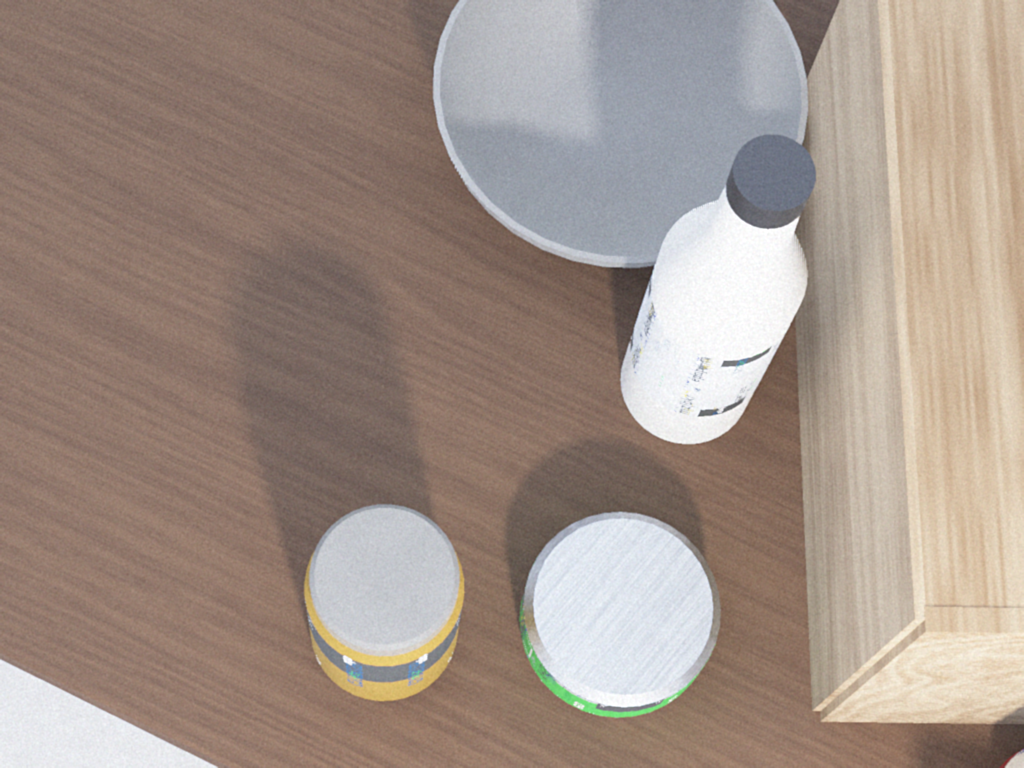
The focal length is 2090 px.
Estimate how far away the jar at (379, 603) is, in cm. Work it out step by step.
True size ≈ 6.2 cm
Opposite edges: (306, 603), (462, 603)
Size in pixels = 462 - 306 = 156 px
Depth = focal length × true size / size in pixels = 2090 × 6.2 / 156 = 83.1 cm
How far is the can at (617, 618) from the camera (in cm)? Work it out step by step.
True size ≈ 8.7 cm
Opposite edges: (574, 705), (664, 524)
Size in pixels = √((664 - 574)² + (705 - 524)²) = 202 px
Depth = focal length × true size / size in pixels = 2090 × 8.7 / 202 = 90.0 cm
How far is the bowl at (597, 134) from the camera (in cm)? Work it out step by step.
True size ≈ 16.5 cm
Opposite edges: (441, 134), (803, 134)
Size in pixels = 803 - 441 = 362 px
Depth = focal length × true size / size in pixels = 2090 × 16.5 / 362 = 95.3 cm
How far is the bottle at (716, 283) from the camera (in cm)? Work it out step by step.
True size ≈ 5.8 cm
Opposite edges: (659, 254), (790, 320)
Size in pixels = √((790 - 659)² + (320 - 254)²) = 147 px
Depth = focal length × true size / size in pixels = 2090 × 5.8 / 147 = 82.5 cm
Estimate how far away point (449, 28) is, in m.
0.96
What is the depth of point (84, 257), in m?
0.97
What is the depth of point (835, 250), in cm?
89.1
